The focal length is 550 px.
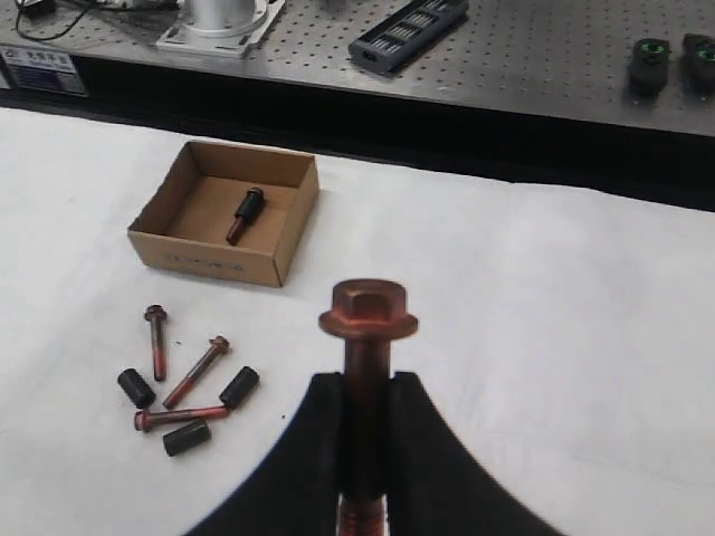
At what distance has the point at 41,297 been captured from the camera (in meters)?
0.543

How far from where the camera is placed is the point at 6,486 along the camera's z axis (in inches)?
16.96

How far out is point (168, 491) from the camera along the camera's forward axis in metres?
0.425

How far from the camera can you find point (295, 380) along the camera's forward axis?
47.8cm

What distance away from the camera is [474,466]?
7.7 centimetres

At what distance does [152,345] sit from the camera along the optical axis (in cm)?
50.5

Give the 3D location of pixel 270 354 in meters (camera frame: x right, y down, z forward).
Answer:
(-0.083, 0.100, 0.495)

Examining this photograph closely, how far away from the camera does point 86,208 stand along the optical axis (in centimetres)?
61.8

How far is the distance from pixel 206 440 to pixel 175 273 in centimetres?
18.3

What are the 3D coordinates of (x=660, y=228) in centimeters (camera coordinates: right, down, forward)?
(30.8, -1.6, 56.9)

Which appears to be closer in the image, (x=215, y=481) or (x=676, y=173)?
(x=215, y=481)

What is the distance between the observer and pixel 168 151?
0.675 metres

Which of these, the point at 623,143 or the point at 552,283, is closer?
the point at 552,283

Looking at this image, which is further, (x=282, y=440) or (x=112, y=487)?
(x=112, y=487)

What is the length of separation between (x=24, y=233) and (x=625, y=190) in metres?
0.669

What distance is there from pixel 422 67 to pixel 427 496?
0.667 m

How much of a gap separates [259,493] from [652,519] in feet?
1.426

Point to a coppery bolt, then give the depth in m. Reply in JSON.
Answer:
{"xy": [366, 317], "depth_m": 0.104}
